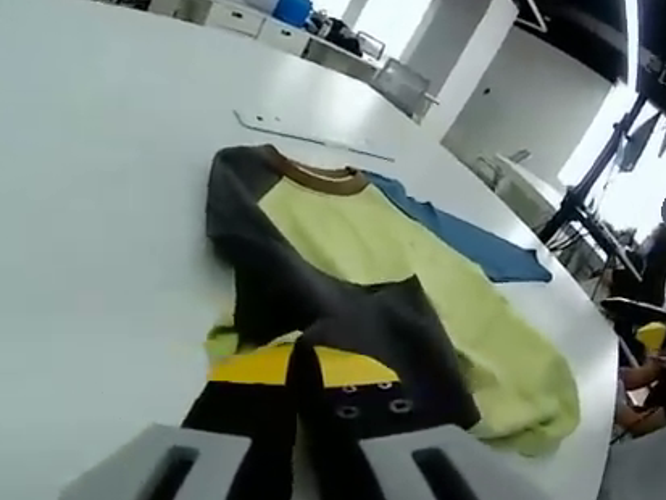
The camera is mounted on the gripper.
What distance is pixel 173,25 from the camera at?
From where the picture was taken, pixel 173,25 is about 61.0 centimeters away.
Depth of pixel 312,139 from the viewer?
The depth of pixel 312,139 is 44.4 centimeters.
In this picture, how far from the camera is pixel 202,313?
Along the camera's viewing axis, pixel 202,313 is 18.1 centimeters out.
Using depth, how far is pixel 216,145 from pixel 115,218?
Taking depth into account, pixel 216,145 and pixel 115,218 are 15.4 centimeters apart.
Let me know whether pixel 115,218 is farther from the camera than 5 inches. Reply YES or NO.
YES
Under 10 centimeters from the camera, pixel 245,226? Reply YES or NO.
NO
